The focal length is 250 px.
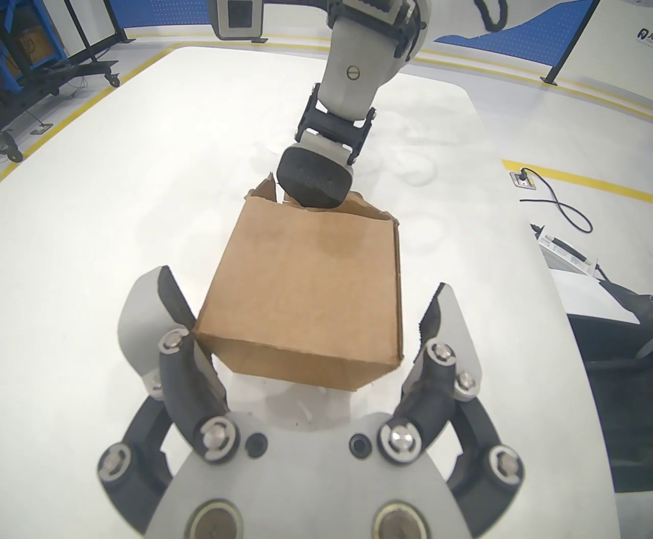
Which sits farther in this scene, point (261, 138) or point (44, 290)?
point (261, 138)

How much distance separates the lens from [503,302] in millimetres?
201

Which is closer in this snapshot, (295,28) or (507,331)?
(507,331)

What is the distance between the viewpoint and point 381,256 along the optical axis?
0.384 ft

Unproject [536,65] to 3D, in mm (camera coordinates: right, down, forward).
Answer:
(2343, -2172, 2250)

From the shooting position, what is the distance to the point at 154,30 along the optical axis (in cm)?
236.8

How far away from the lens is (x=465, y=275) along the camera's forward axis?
0.214 m

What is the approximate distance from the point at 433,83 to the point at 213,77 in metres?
0.408

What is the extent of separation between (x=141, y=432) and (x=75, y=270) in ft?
0.640

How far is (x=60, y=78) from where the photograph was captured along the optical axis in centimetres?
153.3

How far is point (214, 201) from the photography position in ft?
0.796

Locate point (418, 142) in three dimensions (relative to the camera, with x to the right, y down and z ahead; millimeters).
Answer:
(145, -180, 326)

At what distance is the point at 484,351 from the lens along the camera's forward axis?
6.96 inches

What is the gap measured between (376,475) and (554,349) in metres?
0.220

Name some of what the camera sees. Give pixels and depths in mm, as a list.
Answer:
- carton (312, 266): 109 mm

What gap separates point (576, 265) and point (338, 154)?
1.258 m

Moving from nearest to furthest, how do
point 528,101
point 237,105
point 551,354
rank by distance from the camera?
1. point 551,354
2. point 237,105
3. point 528,101

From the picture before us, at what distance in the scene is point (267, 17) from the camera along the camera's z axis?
7.084ft
